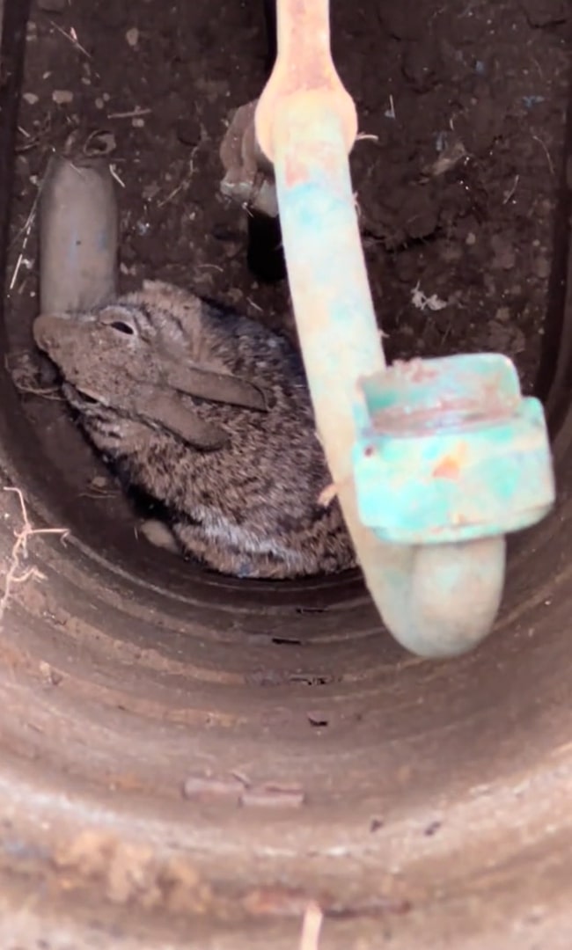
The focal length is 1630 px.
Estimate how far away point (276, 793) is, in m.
0.618
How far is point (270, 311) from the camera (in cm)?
90.9
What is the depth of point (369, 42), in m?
0.896
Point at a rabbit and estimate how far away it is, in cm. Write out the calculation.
Location: (204, 428)
Endpoints: (99, 309), (335, 571)
Apparent size = sqrt((335 - 99)^2 + (571 - 309)^2) = 353 px
Physical size ≈ 18.5 cm
Depth = focal length * physical size / apparent size = 1630 * 18.5 / 353 = 85.4 cm
